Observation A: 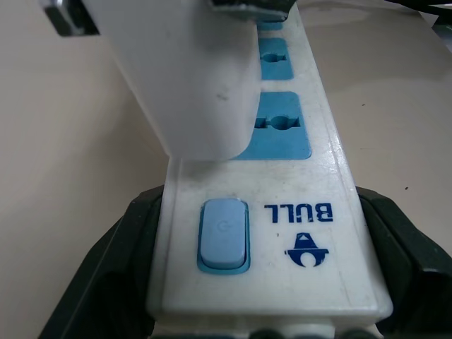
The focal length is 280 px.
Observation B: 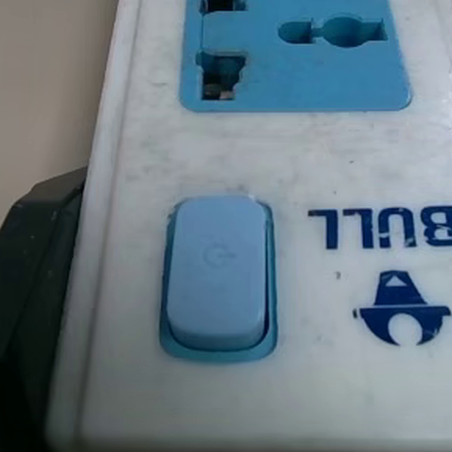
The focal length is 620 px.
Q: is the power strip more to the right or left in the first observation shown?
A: right
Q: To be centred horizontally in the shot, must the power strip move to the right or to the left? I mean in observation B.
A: left
